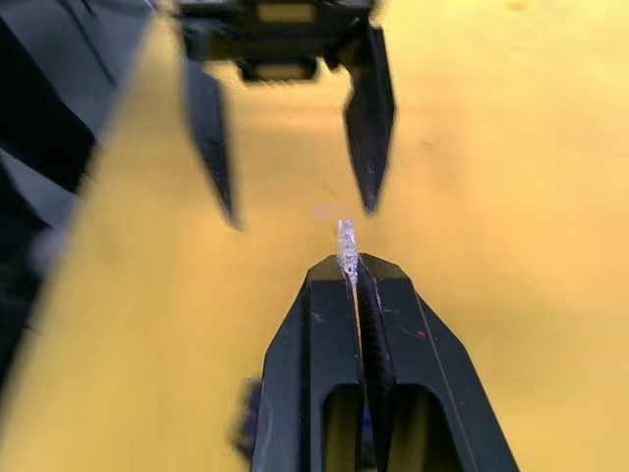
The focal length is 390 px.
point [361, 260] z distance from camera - 89 mm
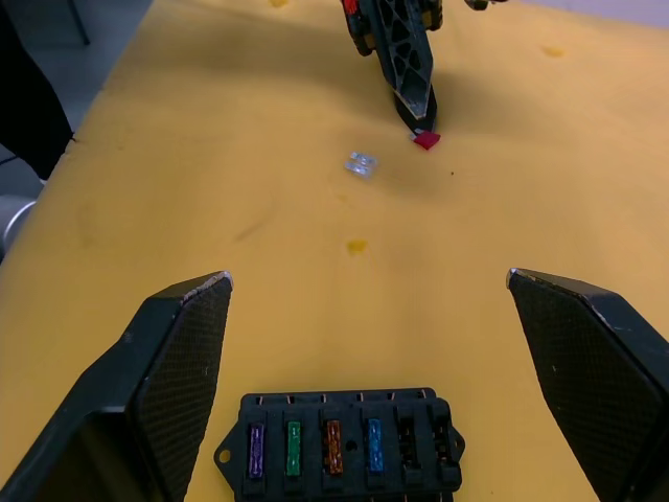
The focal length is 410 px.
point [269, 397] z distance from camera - 181 mm
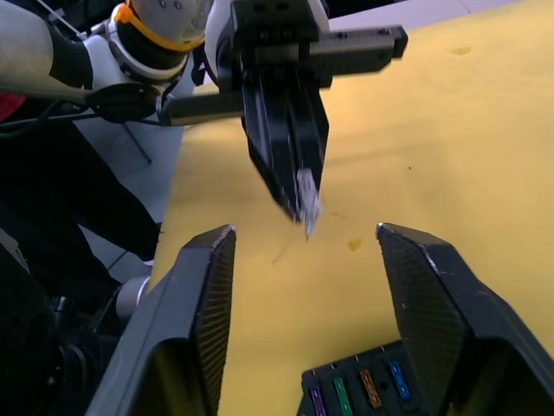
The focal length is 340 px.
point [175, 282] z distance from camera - 68 mm
